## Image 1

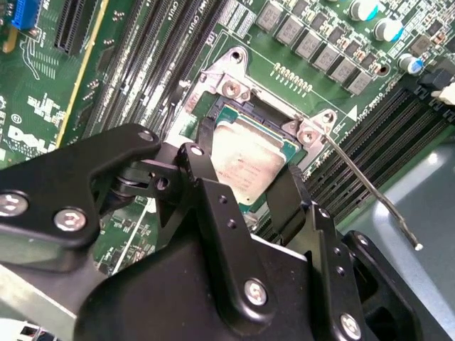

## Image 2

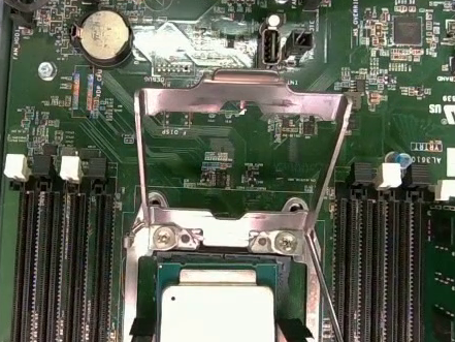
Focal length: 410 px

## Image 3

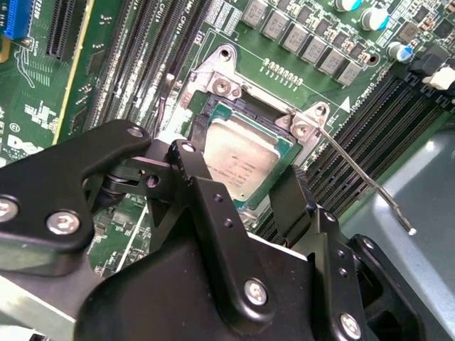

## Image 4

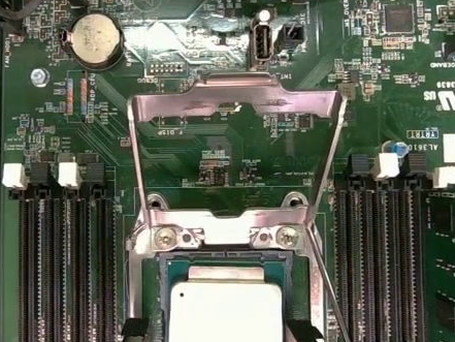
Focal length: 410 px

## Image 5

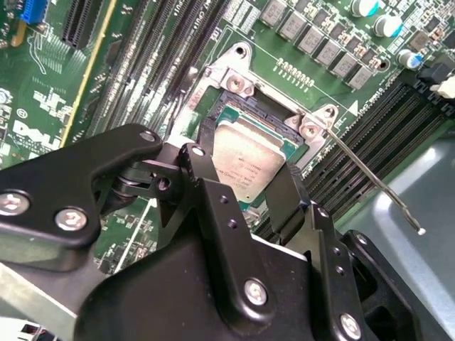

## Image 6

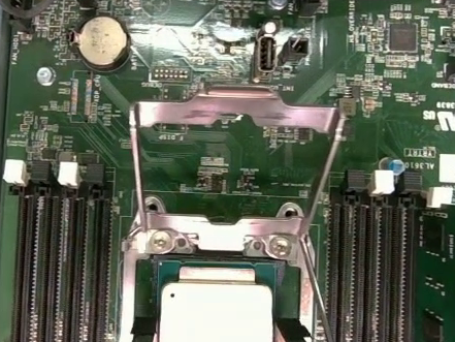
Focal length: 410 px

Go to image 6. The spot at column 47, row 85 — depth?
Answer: 0.161 m
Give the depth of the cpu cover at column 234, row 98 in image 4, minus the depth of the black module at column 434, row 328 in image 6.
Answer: -0.040 m
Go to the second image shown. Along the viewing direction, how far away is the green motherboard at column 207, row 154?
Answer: 0.164 m
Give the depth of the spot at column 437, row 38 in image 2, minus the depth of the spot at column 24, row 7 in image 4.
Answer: 0.028 m
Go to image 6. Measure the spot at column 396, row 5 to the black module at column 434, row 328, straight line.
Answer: 0.126 m
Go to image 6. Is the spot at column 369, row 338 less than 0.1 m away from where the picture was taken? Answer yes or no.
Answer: no
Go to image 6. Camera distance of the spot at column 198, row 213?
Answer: 0.166 m
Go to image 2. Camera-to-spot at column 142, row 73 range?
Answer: 0.163 m
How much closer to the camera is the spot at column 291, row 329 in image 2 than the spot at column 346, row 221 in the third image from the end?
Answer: 0.024 m
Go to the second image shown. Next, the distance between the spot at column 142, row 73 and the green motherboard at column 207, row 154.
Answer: 0.043 m
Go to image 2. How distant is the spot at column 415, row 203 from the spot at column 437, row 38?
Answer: 0.068 m
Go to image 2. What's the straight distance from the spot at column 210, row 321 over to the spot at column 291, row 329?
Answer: 0.029 m
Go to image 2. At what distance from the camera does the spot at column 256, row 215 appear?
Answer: 0.154 m
